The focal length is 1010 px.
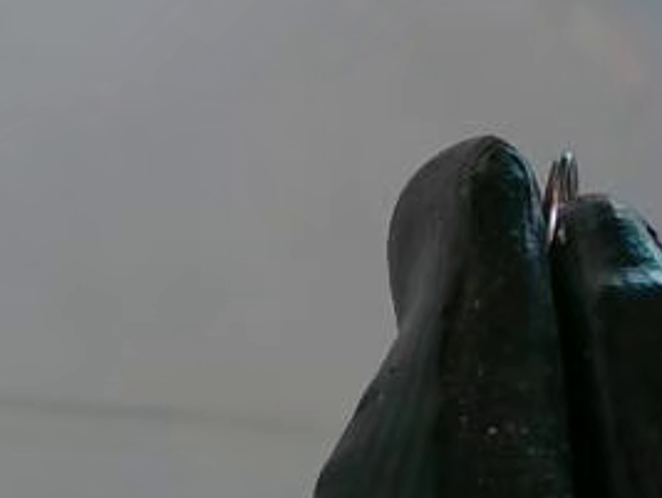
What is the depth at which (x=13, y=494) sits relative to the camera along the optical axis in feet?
0.441

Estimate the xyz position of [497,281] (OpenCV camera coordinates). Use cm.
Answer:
(1.2, 0.2, 7.2)

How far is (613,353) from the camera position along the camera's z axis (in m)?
0.068

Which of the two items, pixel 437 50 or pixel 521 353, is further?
pixel 437 50

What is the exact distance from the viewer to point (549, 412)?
6.4 cm

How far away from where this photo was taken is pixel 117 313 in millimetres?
160

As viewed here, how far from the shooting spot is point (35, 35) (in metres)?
0.178

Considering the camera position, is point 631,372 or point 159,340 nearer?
point 631,372

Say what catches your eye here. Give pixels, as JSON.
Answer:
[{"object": "thin metal key ring", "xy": [559, 179]}]

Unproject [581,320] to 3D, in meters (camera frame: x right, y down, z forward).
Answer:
(0.018, 0.005, 0.073)

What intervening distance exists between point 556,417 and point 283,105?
0.159 meters

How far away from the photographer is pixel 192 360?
0.164 m

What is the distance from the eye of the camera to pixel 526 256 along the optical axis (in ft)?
0.252

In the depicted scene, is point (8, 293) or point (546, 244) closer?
point (546, 244)

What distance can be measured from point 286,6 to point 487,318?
180 mm

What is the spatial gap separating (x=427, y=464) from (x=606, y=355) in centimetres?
1.6

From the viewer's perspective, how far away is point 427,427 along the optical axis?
6.2 cm
